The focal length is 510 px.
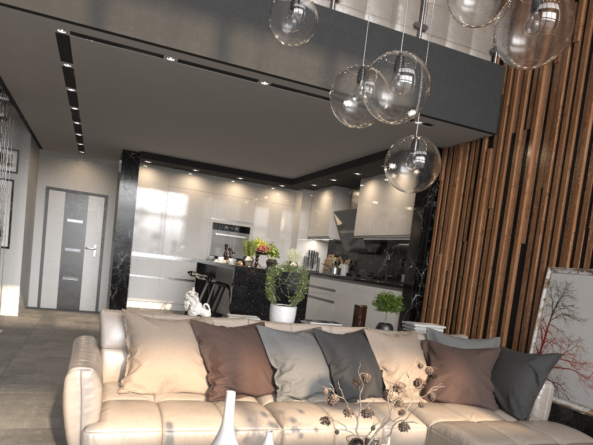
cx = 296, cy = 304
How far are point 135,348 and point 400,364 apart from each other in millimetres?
1808

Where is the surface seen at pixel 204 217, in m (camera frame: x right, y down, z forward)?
(-1.54, -1.46, 8.47)

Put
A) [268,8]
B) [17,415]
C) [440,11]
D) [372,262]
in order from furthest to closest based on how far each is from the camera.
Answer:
[372,262] > [440,11] > [268,8] > [17,415]

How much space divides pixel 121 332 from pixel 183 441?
0.96 metres

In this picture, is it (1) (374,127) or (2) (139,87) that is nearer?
(2) (139,87)

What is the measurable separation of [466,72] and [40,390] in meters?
4.50

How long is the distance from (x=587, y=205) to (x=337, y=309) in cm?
385

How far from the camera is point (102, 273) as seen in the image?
8993 mm

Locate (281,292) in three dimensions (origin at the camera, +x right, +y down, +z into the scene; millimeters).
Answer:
(-175, -138, 5766)

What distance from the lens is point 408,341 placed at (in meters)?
3.79

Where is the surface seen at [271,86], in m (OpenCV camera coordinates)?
(-0.20, -1.78, 4.13)

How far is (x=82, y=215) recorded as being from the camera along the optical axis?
28.7 feet

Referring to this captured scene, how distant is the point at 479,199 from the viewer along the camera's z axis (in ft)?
15.8

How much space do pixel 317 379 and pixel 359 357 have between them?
0.36m

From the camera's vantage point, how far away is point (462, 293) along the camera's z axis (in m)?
4.91

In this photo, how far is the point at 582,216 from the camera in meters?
3.77

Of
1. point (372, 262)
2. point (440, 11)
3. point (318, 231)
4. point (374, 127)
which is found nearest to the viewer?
point (440, 11)

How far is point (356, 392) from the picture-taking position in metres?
3.38

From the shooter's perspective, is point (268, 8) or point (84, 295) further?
point (84, 295)

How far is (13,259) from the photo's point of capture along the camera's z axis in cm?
741

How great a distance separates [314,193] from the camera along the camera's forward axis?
8.75 m

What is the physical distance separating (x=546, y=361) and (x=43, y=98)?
5.37 m

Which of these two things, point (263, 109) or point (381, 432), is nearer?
point (381, 432)
